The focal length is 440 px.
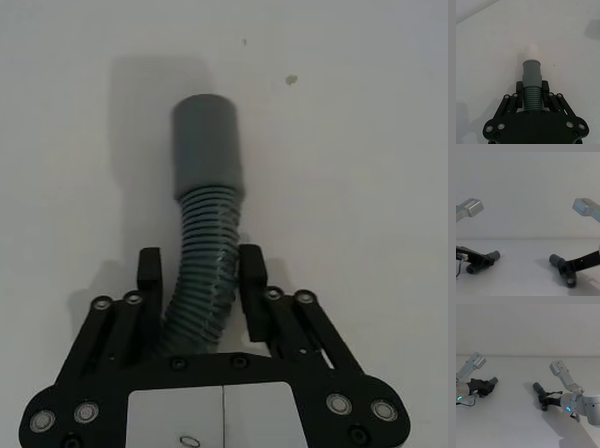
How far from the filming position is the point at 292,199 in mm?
173

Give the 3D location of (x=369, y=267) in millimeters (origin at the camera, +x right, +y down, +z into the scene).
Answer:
(54, 16, 167)

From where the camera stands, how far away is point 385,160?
0.18 m

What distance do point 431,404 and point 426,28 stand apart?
152 millimetres

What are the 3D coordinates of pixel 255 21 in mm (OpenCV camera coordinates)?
(14, -90, 192)

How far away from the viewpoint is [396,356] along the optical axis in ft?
0.52

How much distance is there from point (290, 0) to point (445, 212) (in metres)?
0.11

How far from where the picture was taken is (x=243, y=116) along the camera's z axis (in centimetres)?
18.1

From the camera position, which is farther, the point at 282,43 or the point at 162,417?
the point at 282,43

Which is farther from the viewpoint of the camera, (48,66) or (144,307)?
(48,66)

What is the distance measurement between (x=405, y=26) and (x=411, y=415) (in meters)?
0.16

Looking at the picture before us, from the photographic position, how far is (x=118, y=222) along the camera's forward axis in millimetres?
169

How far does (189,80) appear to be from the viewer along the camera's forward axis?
0.18 meters

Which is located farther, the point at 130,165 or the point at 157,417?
the point at 130,165

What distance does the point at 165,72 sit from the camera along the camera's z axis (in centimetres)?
18.5

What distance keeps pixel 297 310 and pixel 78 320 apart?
80 mm

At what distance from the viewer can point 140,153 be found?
0.18 metres

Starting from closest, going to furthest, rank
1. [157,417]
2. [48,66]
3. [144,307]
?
[157,417]
[144,307]
[48,66]

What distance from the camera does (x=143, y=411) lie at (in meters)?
0.10

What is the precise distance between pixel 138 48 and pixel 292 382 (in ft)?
0.49

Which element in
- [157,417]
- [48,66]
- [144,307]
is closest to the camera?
[157,417]

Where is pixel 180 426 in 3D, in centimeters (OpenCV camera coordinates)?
(-1.0, 4.7, 10.1)

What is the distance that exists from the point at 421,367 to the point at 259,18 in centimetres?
15.5
